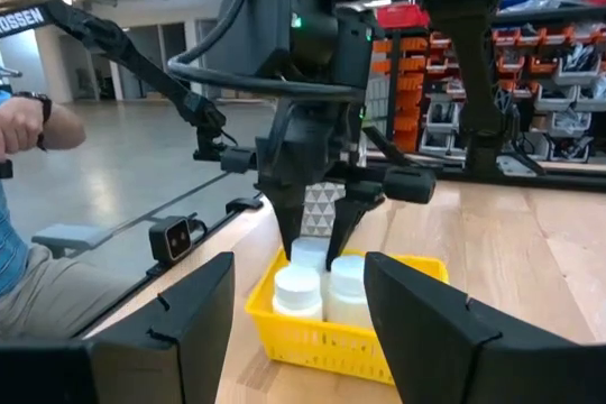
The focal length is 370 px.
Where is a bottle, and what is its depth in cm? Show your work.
Pixel: (297, 303)
Edges: (296, 317), (301, 268)
Apparent span = √((301 − 296)² + (317 − 268)²) = 49 px
Real span ≈ 4.0 cm
Distance from the camera = focal length × real span / apparent span = 370 × 4.0 / 49 = 30.2 cm
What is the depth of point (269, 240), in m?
0.501
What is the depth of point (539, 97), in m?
1.818
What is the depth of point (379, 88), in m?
2.698
